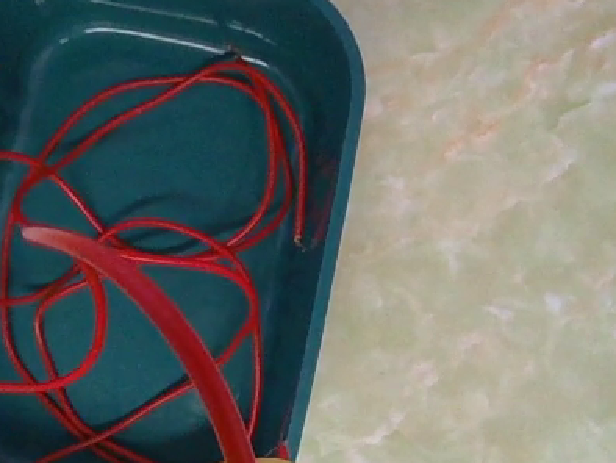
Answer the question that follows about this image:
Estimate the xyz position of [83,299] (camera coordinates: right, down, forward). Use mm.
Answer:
(-106, 32, 278)

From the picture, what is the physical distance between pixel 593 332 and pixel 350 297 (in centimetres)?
12.5

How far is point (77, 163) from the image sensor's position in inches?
11.12

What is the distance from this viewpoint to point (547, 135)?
324 mm

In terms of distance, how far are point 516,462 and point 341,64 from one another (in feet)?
0.691

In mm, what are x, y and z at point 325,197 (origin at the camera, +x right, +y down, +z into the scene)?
(7, -14, 251)

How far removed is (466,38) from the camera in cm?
32.2

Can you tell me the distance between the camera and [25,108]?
0.277 metres

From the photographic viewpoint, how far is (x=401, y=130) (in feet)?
1.026

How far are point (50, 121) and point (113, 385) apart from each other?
0.130m

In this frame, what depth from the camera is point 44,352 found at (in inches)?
10.71

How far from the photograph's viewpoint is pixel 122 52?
28.9 centimetres

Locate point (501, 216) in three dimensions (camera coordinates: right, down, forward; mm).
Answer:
(96, -7, 317)

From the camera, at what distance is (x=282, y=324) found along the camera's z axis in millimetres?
278

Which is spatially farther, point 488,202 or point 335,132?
point 488,202

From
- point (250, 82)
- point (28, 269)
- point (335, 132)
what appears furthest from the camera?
point (250, 82)

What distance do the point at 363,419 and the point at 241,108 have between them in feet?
0.534

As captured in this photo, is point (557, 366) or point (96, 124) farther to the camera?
point (557, 366)

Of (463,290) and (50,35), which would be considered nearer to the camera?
(50,35)

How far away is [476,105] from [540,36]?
0.050 metres

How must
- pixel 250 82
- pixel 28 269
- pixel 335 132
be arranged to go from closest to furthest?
1. pixel 335 132
2. pixel 28 269
3. pixel 250 82

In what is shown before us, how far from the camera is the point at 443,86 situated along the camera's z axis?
12.51 inches

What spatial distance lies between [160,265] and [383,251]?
0.359 feet
